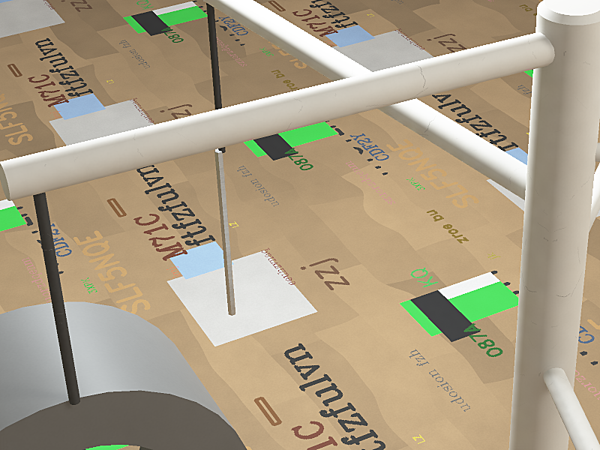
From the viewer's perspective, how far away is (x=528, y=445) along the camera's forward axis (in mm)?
463

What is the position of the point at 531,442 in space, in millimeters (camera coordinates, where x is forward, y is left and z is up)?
(462, -79, -75)

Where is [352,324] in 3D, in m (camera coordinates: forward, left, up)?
(0.692, -0.027, -0.051)

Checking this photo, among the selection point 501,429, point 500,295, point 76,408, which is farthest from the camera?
point 500,295

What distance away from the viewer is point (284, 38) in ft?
1.571

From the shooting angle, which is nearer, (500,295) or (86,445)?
(86,445)

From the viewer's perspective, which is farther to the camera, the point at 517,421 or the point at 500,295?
the point at 500,295

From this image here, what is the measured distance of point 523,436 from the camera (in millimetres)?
462

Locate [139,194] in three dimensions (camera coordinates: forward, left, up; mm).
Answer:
(804, 96, 18)

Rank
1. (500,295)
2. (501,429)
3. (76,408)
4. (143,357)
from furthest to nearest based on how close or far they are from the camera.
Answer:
(500,295), (501,429), (143,357), (76,408)

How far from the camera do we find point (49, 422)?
14.68 inches

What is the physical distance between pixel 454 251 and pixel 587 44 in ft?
1.214

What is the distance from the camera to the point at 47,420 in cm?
37.2

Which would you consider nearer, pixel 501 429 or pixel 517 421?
pixel 517 421

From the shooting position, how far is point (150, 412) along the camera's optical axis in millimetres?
388

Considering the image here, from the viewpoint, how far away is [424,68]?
36.7 cm

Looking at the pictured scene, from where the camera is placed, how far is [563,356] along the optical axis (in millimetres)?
441

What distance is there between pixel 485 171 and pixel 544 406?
3.31 inches

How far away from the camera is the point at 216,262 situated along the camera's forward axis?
2.434ft

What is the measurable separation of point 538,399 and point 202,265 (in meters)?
0.322

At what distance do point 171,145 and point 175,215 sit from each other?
1.460 ft

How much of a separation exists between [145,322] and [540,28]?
15.4 centimetres

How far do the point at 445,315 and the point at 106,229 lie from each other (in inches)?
8.13
